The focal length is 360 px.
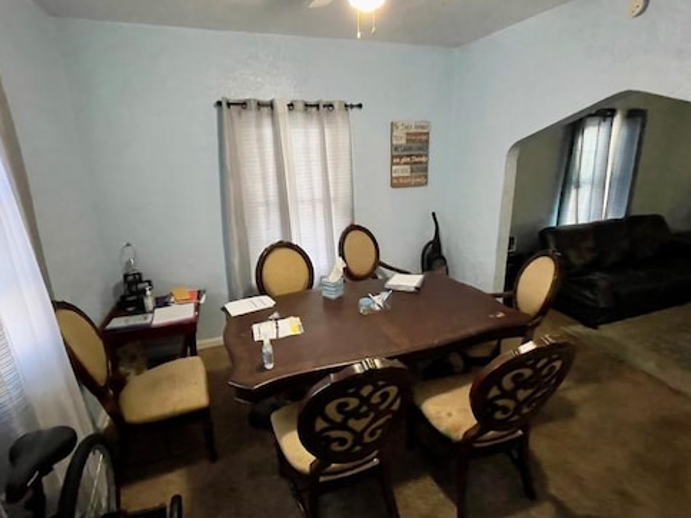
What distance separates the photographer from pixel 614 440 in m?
2.00

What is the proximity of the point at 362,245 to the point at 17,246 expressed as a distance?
2.31m

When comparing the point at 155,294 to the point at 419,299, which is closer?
the point at 419,299

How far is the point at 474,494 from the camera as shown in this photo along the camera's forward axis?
1.71 metres

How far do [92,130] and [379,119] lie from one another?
2281 millimetres

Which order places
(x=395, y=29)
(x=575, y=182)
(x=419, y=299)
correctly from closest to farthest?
1. (x=419, y=299)
2. (x=395, y=29)
3. (x=575, y=182)

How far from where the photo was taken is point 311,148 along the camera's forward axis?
323 cm

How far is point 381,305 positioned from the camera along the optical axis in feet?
7.15

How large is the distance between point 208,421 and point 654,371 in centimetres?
316

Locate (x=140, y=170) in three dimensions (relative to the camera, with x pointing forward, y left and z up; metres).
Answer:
(2.87, 1.55, 0.66)

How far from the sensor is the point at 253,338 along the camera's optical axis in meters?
1.84

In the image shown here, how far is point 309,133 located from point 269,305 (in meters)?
1.67

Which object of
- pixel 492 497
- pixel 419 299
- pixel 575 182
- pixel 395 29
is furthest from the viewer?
pixel 575 182

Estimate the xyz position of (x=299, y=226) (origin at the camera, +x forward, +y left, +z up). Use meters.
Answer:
(3.32, 0.41, 0.28)

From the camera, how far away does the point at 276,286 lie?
2.72 metres

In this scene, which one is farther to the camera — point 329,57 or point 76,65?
point 329,57

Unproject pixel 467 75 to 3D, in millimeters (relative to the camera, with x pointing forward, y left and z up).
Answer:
(3445, -1138, 1695)

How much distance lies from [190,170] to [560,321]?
368 centimetres

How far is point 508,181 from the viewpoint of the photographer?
10.4 feet

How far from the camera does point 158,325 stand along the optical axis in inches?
95.6

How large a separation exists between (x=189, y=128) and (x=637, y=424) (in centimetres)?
371

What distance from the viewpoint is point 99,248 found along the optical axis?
2.72 m
